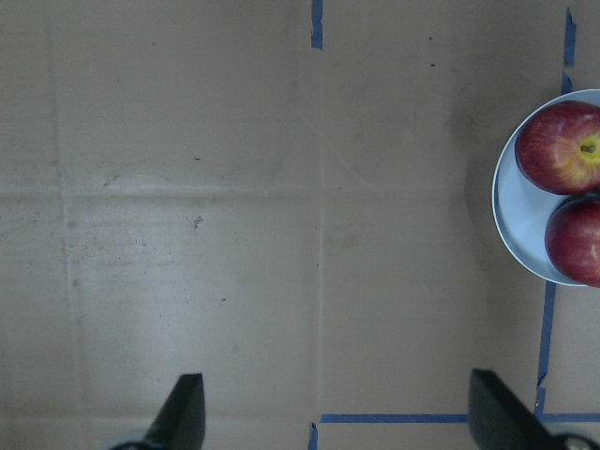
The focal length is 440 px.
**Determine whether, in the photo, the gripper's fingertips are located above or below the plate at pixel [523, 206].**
below

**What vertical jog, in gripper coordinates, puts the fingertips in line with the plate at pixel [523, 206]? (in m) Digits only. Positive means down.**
-0.050

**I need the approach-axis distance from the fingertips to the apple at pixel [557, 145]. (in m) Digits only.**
0.198

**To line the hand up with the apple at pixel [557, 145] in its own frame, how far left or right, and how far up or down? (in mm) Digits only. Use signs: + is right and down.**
[+189, -102]

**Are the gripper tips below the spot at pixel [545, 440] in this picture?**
no

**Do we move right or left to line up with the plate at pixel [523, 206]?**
right

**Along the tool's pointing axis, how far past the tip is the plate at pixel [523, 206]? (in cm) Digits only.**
26.2

